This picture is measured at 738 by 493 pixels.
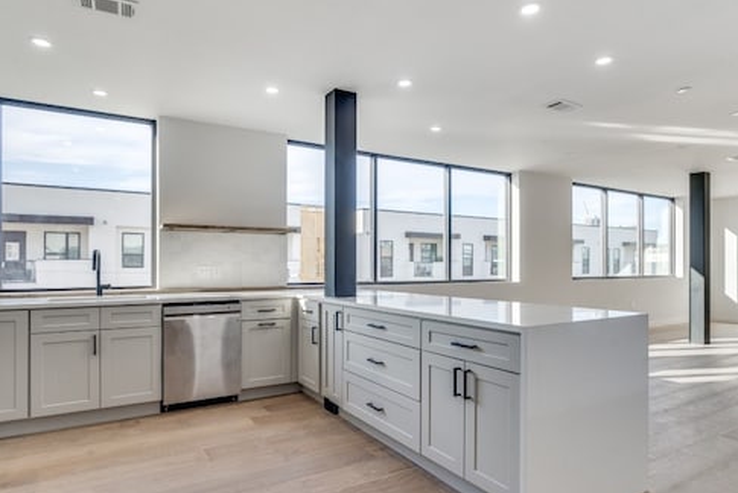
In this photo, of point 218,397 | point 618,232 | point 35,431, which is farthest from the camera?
point 618,232

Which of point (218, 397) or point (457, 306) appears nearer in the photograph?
point (457, 306)

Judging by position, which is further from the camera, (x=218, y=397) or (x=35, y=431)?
(x=218, y=397)

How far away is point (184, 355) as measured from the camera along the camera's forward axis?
3760mm

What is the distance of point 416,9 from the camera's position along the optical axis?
271 cm

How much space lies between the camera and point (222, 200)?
4819 mm

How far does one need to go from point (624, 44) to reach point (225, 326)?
3670mm

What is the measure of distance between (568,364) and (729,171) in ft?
22.9

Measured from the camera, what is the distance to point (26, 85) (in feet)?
12.4

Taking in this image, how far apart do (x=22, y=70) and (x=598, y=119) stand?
199 inches

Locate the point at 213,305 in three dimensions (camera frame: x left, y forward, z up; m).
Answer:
(1.35, 3.93, -0.52)

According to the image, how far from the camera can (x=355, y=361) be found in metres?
3.29

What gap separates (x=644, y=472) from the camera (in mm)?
2375

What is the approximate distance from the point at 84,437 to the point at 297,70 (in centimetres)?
311

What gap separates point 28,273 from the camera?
401 centimetres

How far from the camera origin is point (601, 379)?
7.26 feet

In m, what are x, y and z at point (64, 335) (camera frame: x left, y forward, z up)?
(2.26, 3.32, -0.67)

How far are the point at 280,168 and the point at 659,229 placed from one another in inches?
340

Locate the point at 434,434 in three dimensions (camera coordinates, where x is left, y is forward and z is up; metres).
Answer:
(-0.36, 2.47, -1.04)

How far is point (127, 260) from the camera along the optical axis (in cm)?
448

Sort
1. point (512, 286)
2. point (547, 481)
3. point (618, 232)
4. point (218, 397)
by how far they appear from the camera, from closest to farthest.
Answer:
1. point (547, 481)
2. point (218, 397)
3. point (512, 286)
4. point (618, 232)

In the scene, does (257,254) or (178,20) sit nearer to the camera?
(178,20)

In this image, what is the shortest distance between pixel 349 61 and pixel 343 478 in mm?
2802
